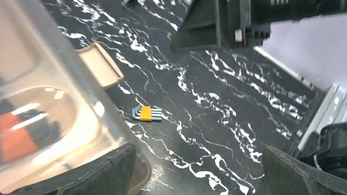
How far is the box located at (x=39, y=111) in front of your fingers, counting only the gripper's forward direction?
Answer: 5.7 centimeters.
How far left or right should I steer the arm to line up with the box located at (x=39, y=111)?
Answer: Left 14.9 centimeters.
